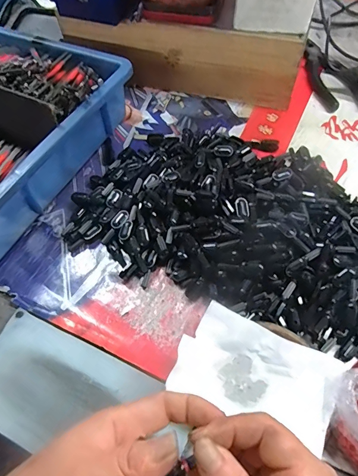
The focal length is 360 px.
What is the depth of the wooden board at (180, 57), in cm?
49.9
